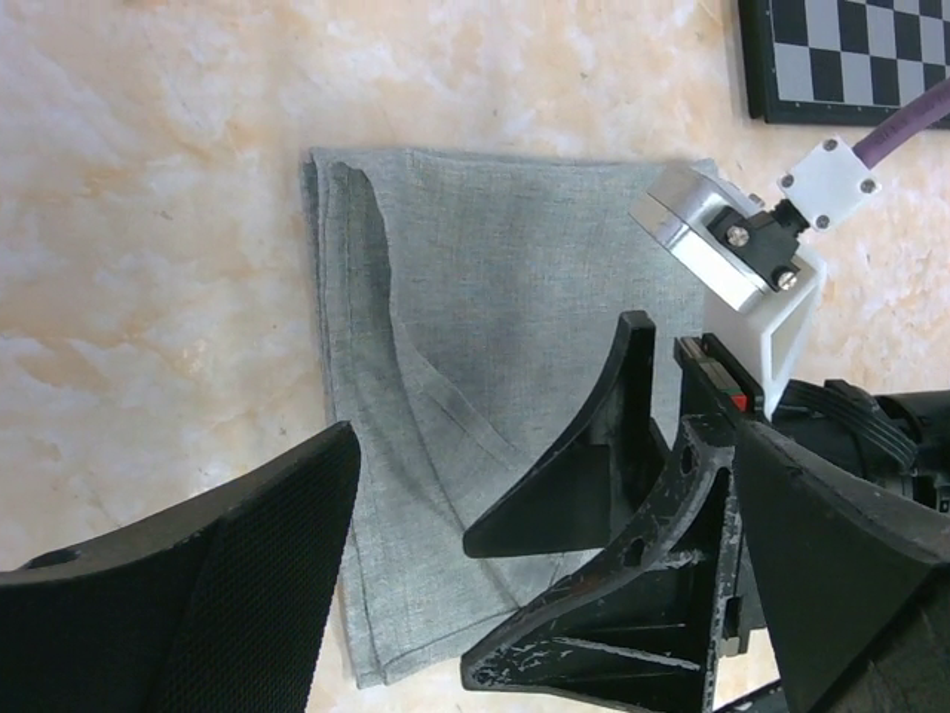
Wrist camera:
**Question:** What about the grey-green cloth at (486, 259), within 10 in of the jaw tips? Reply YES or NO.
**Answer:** YES.

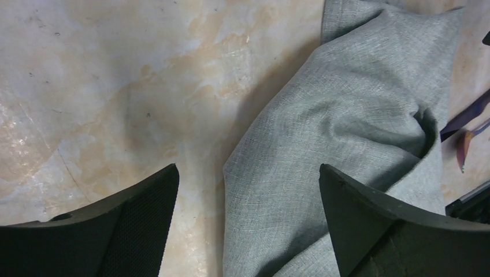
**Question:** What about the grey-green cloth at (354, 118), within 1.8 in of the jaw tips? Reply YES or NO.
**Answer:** NO.

